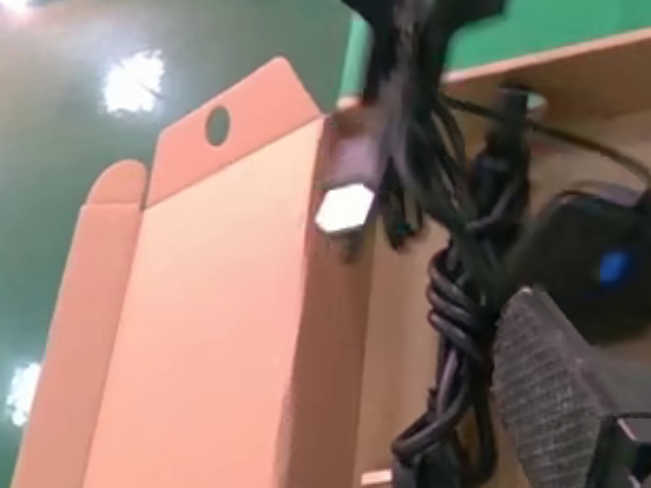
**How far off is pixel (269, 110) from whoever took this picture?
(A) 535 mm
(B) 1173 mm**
(A)

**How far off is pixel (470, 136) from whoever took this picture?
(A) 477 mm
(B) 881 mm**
(A)

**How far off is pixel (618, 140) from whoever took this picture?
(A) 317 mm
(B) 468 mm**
(B)

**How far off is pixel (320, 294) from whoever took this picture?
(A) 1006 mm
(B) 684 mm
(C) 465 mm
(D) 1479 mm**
(C)

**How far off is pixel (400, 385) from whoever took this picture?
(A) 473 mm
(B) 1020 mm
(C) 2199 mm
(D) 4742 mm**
(A)

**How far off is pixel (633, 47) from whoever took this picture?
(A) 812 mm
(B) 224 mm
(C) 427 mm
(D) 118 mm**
(C)

